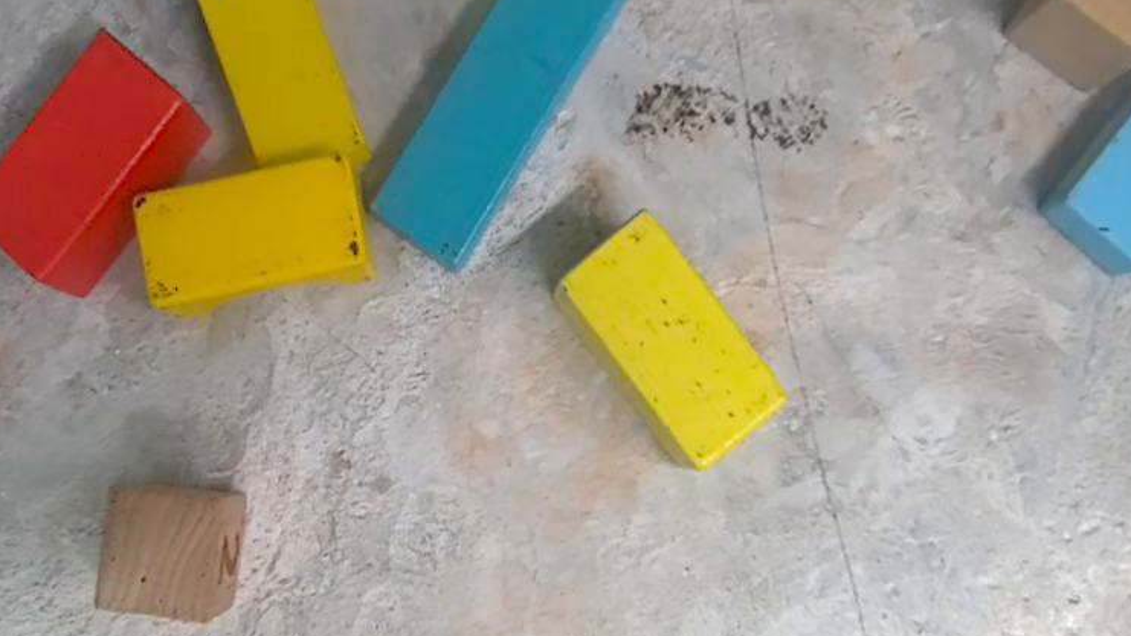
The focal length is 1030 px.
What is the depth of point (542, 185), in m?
0.29
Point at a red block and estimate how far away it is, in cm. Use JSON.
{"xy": [115, 131], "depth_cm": 26.5}
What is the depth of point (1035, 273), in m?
0.29
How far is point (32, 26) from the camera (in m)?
0.30
